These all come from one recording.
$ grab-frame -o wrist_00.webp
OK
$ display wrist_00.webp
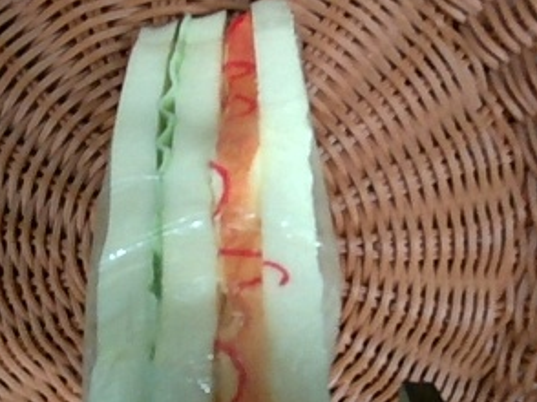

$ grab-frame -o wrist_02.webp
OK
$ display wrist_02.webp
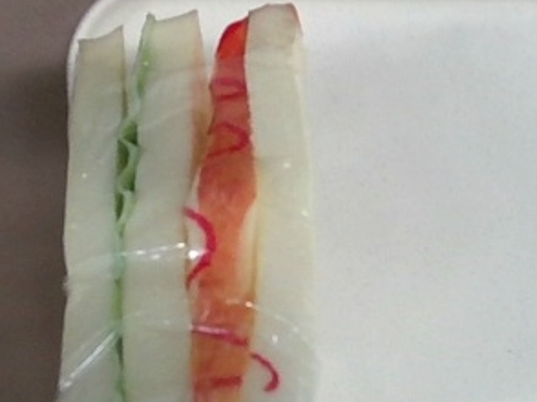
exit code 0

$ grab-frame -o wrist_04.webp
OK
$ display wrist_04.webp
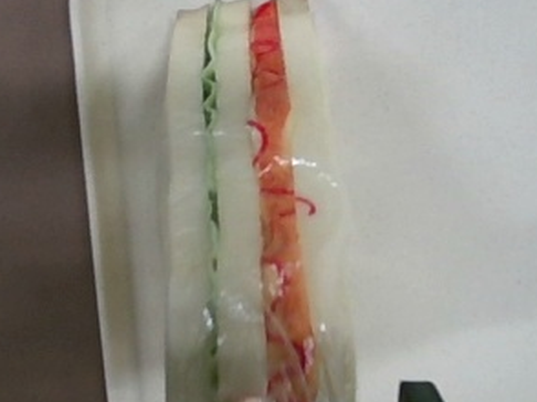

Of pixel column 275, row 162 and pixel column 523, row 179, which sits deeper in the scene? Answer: pixel column 523, row 179
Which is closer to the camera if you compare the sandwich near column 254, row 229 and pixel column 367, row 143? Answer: the sandwich near column 254, row 229
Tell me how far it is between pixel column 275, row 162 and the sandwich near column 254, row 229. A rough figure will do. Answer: 23 millimetres
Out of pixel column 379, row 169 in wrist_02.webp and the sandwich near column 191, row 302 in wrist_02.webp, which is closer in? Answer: the sandwich near column 191, row 302 in wrist_02.webp
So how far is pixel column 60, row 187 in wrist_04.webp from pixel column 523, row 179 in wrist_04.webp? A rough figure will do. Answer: 176 millimetres
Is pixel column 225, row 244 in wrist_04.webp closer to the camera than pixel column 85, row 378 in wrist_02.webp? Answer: nope
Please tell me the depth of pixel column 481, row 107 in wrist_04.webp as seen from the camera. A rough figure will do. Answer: 261 millimetres
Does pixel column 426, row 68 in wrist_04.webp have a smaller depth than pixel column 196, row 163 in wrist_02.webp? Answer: nope
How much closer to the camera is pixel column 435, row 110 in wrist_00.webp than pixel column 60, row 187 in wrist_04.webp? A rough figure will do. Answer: 45 millimetres
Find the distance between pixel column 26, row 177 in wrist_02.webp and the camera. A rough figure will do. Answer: 262 millimetres
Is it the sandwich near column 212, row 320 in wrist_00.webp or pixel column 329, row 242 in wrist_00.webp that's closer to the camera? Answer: the sandwich near column 212, row 320 in wrist_00.webp
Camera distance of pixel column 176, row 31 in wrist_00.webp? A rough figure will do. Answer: 201 millimetres
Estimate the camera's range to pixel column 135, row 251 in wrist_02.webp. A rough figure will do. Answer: 135 millimetres
